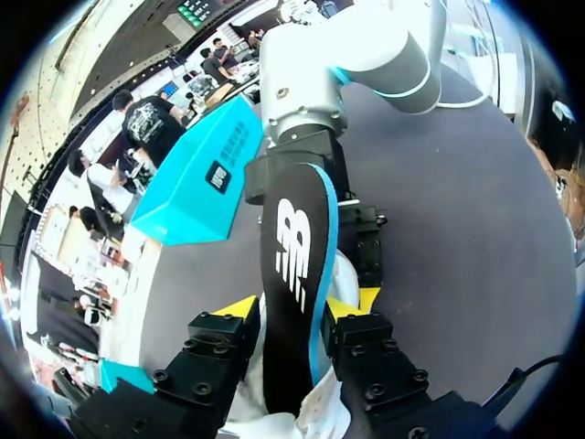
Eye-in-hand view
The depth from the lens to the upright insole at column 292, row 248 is 10 centimetres.
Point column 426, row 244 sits 19 centimetres from the camera.
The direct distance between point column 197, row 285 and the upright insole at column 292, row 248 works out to 33 centimetres.
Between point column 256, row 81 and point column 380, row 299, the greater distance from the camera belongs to point column 256, row 81.
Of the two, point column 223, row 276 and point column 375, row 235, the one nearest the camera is point column 375, row 235.
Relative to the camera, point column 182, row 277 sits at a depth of 39 centimetres.
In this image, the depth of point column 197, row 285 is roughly 34 centimetres.
